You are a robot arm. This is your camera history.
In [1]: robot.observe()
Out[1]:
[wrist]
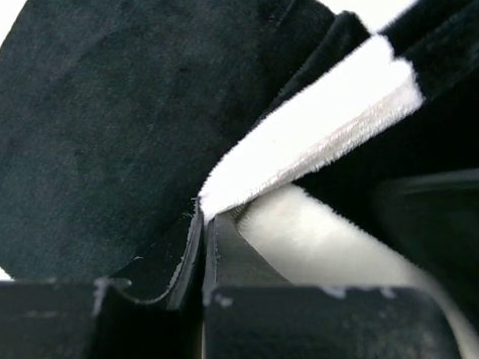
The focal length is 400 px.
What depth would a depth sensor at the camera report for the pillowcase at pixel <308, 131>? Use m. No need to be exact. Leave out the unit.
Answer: 0.16
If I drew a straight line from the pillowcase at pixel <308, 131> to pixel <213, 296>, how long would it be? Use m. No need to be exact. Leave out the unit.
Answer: 0.13
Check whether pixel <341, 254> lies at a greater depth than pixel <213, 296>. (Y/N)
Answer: Y
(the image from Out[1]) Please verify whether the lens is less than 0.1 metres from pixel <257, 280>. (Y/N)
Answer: Y
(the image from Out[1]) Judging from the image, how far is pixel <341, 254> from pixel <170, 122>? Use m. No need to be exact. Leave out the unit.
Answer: 0.09
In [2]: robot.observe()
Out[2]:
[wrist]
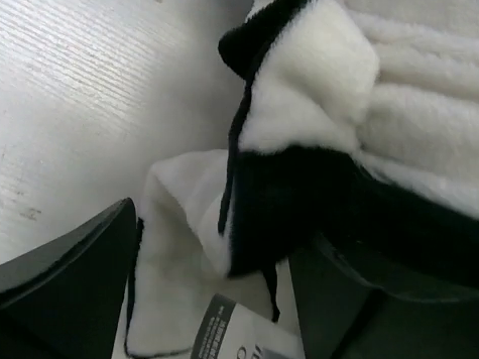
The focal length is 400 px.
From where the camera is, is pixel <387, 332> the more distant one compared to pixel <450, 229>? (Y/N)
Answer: N
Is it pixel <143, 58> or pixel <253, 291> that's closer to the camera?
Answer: pixel <143, 58>
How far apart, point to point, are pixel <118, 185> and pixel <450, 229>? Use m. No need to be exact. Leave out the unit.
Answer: 0.16
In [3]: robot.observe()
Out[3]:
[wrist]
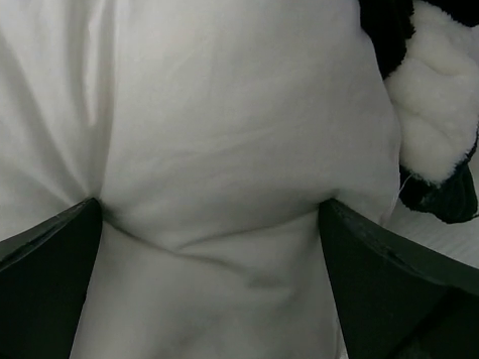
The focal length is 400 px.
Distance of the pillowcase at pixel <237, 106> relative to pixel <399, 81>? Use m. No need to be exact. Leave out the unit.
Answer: 0.08
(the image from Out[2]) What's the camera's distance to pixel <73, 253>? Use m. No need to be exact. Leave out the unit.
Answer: 0.09
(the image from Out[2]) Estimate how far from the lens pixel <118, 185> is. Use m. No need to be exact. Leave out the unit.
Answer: 0.21
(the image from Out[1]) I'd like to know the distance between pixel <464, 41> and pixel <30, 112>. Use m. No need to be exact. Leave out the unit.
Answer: 0.20
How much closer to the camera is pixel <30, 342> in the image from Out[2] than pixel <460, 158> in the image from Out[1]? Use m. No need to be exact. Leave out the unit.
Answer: 0.12
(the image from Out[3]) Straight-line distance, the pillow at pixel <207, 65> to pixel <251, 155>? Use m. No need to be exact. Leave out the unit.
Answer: 0.03
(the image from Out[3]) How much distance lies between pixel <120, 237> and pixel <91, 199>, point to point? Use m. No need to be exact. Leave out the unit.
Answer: 0.02
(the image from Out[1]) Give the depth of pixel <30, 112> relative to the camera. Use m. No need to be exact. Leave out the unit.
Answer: 0.17
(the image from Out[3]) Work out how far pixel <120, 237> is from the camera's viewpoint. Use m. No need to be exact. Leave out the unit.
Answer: 0.15
